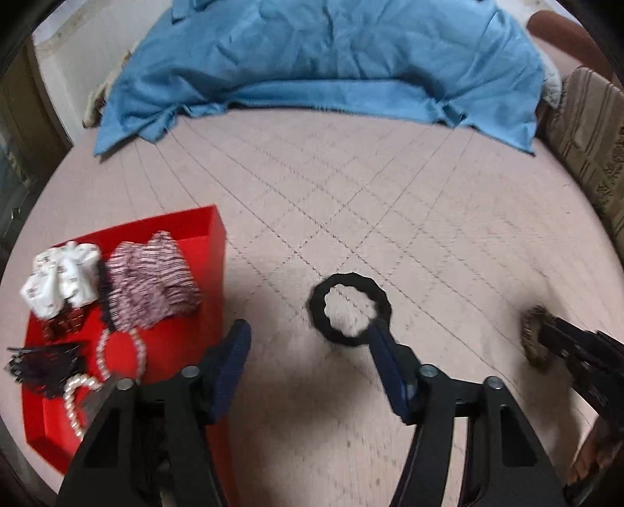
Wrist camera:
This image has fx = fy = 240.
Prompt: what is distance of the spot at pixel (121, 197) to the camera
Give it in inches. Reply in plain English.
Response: Along the camera's viewing axis, the spot at pixel (121, 197) is 9.3 in out.

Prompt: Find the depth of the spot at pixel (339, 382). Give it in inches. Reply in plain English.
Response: The spot at pixel (339, 382) sits 5.4 in from the camera.

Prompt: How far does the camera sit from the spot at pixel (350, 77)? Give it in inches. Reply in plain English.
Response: The distance between the lens and the spot at pixel (350, 77) is 12.5 in.

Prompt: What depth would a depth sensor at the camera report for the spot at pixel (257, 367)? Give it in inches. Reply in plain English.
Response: The range from the camera to the spot at pixel (257, 367) is 5.6 in.

